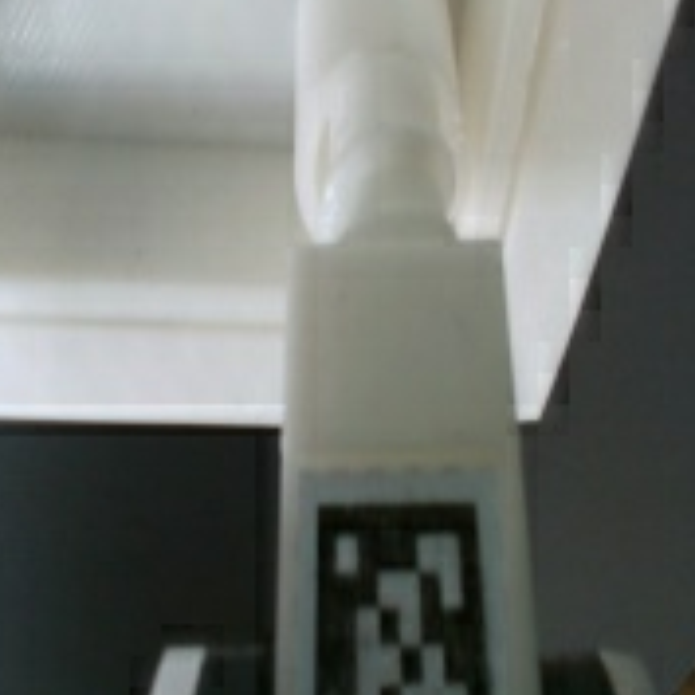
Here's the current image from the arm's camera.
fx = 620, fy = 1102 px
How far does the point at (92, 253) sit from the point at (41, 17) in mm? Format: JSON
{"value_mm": 29}
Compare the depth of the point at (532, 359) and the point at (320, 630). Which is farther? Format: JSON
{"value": "point at (532, 359)"}
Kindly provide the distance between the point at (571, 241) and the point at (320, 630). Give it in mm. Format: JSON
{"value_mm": 88}
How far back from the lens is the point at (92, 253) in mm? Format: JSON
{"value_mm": 137}
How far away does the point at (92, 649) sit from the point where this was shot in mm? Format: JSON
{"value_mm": 269}
